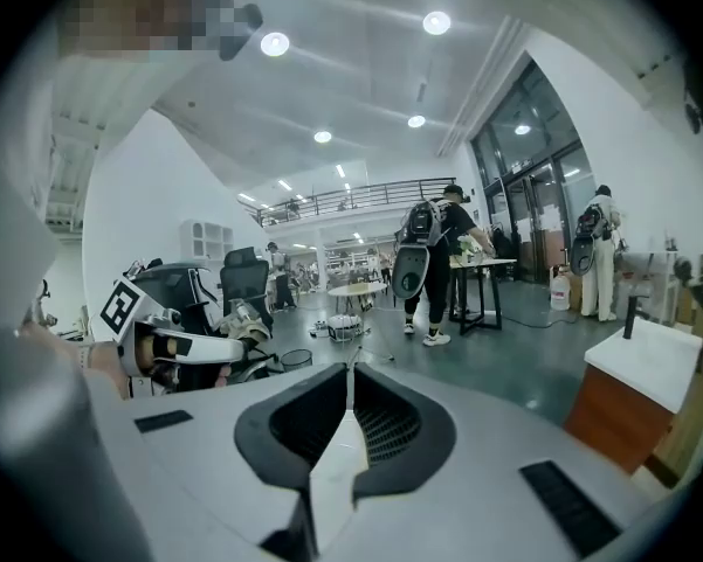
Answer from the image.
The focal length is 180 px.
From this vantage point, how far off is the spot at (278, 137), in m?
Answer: 4.270 meters.
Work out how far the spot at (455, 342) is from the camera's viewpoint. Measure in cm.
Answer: 152.4 centimeters.
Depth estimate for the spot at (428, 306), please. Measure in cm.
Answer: 278.3 centimeters.
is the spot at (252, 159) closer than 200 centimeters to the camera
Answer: No.
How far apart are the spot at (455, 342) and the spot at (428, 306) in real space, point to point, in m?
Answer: 1.300 meters.
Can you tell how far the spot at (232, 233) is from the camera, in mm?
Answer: 3115 millimeters.
